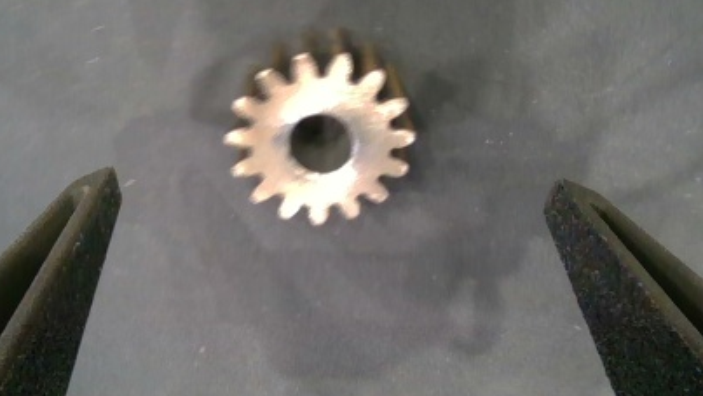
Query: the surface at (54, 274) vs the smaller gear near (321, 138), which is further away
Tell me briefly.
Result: It's the smaller gear near (321, 138).
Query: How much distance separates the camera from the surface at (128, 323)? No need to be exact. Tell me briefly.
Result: Approximately 18 centimetres.
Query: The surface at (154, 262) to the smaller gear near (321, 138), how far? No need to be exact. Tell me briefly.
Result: About 7 centimetres, straight-line.
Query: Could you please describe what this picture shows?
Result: A shiny toothed gear with a round hole in its center sits on a gray surface between two dark gripper fingers.
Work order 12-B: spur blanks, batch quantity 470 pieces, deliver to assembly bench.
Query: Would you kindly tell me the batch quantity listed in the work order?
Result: The batch quantity is 470 pieces.
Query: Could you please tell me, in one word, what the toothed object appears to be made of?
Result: Metal
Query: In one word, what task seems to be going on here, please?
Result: Grasping
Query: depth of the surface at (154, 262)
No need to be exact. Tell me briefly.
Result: 17 centimetres, roughly.
